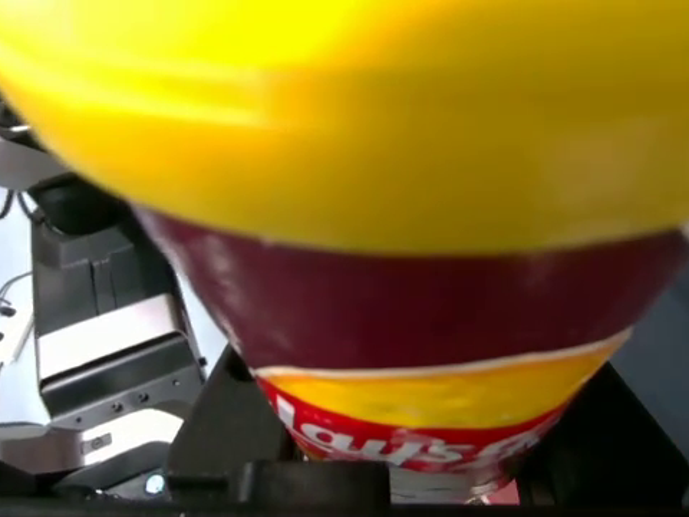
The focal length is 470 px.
Estimate how far from the lens the spot at (76, 411) is.
(a) 18.3 inches
(b) 37.4 inches
-> (a)
Estimate how far from the lens the spot at (161, 295) is.
(a) 20.3 inches
(b) 37.0 inches
(c) 11.1 inches
(d) 67.6 inches
-> (a)
Estimate how far from the lens the spot at (73, 273) is.
(a) 20.6 inches
(b) 14.0 inches
-> (a)
Estimate how far from the lens the spot at (108, 310) is.
(a) 10.7 inches
(b) 19.7 inches
-> (b)
Estimate how far from the lens the spot at (101, 389) is.
(a) 61.3 inches
(b) 18.6 inches
(c) 41.2 inches
(d) 27.7 inches
-> (b)
Estimate how far from the lens the spot at (121, 369) is.
(a) 18.6 inches
(b) 8.7 inches
(c) 39.9 inches
-> (a)
